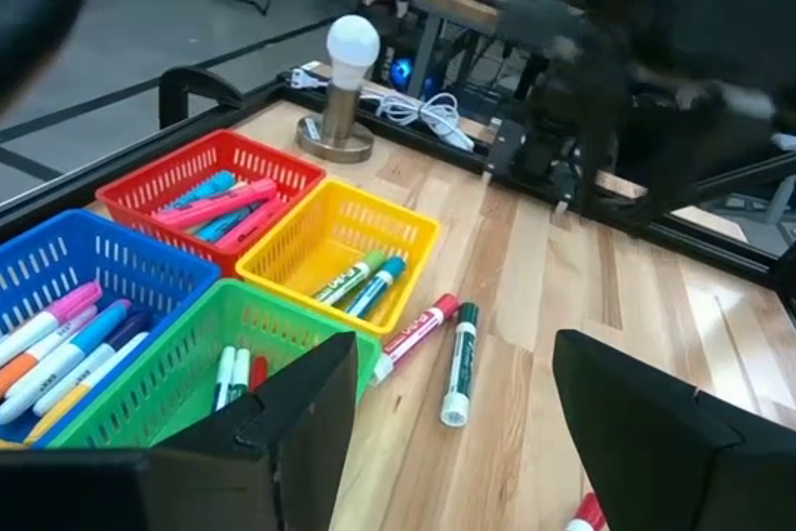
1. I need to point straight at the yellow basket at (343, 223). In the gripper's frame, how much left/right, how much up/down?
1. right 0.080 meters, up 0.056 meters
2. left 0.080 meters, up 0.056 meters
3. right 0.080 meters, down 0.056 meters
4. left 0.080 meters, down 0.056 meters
4. left 0.080 meters, down 0.056 meters
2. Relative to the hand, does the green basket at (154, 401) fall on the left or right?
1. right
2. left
2. left
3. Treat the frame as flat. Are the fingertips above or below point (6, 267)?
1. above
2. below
2. below
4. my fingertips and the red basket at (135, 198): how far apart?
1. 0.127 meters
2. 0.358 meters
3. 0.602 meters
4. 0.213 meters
2. 0.358 meters
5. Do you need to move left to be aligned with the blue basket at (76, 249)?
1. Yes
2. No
1. Yes
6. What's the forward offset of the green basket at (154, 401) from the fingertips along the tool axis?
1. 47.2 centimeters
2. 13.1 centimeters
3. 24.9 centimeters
2. 13.1 centimeters
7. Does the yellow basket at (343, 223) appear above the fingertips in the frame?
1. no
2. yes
2. yes
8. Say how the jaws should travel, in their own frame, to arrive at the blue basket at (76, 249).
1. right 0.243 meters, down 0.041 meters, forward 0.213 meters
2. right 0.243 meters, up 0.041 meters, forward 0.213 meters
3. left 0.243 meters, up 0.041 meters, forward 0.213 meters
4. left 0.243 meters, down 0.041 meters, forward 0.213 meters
4. left 0.243 meters, down 0.041 meters, forward 0.213 meters
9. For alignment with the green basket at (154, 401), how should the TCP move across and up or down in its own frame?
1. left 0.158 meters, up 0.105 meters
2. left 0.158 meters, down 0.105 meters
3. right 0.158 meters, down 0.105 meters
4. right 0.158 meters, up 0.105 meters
2. left 0.158 meters, down 0.105 meters
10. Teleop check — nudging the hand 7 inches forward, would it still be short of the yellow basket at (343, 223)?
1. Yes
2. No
1. Yes
